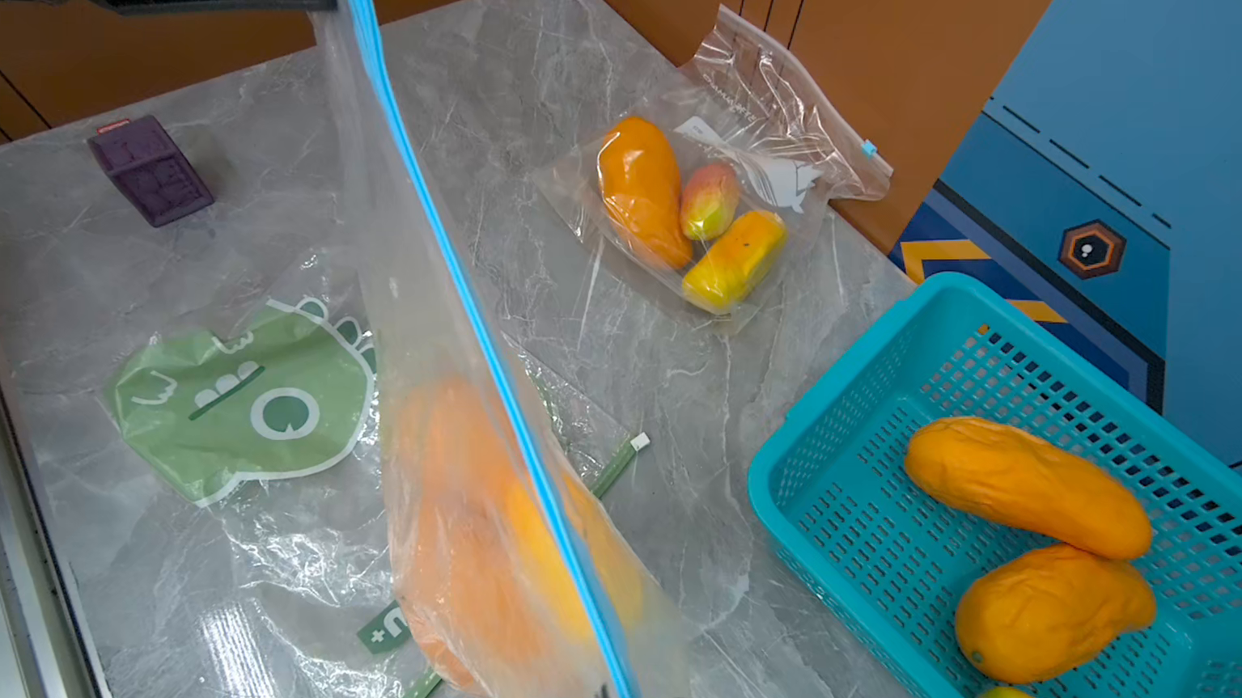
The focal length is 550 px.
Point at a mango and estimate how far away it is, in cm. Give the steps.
Position in the image: (712, 191)
Endpoints: (710, 163), (710, 239)
Apparent span = 239 - 163 = 76 px
Physical span ≈ 7.2 cm
Depth = focal length · physical span / apparent span = 550 · 7.2 / 76 = 52.1 cm
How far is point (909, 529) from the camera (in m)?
0.433
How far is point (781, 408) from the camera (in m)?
0.474
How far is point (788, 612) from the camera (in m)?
0.401
